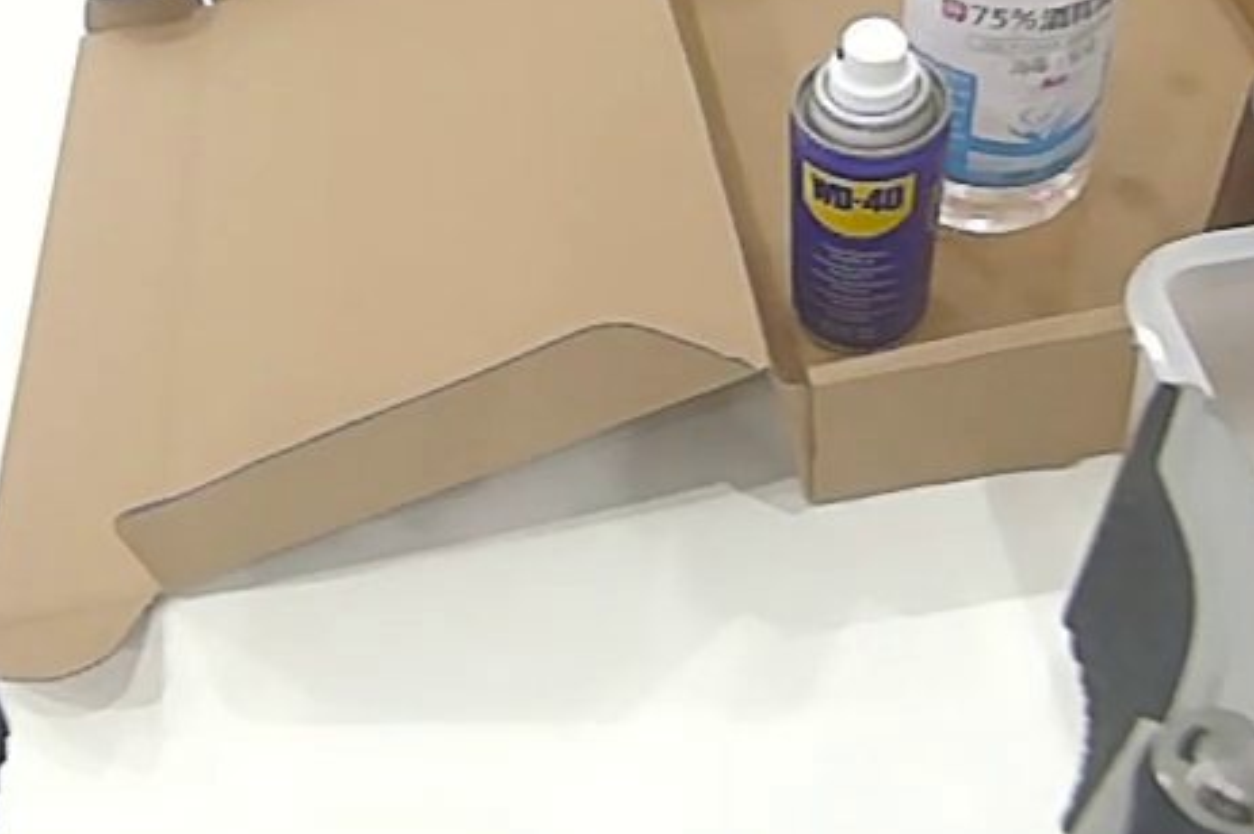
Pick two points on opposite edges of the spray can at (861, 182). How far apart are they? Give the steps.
Actual span ≈ 4.1 cm
Edge pixels: (792, 182), (941, 182)
Apparent span = 941 - 792 = 149 px
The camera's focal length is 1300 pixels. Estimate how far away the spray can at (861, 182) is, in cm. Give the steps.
Depth = focal length * actual span / apparent span = 1300 * 4.1 / 149 = 35.8 cm
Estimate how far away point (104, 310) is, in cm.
49.6
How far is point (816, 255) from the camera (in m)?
0.40
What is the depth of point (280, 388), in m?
0.44
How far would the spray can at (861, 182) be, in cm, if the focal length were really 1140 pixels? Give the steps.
Depth = focal length * actual span / apparent span = 1140 * 4.1 / 149 = 31.4 cm
